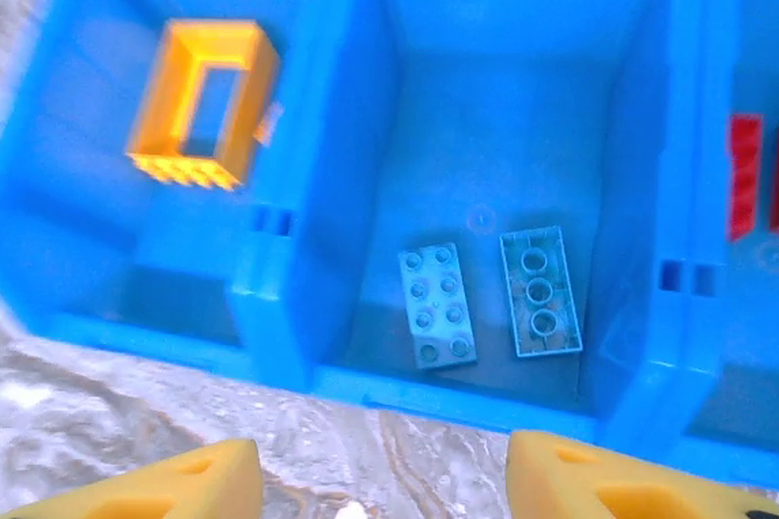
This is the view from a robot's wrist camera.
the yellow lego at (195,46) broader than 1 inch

Yes

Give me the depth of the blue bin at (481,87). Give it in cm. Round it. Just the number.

33

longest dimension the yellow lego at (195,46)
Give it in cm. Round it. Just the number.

11

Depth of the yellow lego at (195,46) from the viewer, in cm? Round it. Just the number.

35

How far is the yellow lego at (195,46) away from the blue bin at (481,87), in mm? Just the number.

193

